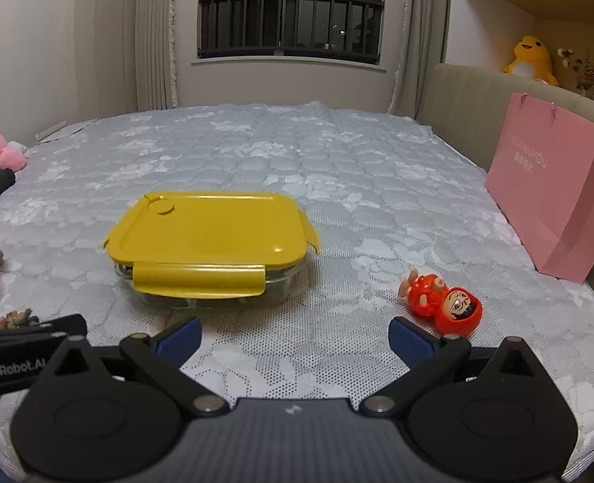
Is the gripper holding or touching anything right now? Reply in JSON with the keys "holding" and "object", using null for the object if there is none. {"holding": false, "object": null}
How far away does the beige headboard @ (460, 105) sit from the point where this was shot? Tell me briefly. Roughly 90.4cm.
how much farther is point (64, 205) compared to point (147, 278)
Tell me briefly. It's 22.9cm deeper.
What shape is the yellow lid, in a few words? Rectangle with rounded corners
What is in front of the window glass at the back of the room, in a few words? Dark vertical bars
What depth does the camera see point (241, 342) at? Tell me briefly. I'd estimate 25.0cm.
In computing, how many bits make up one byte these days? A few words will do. Eight bits
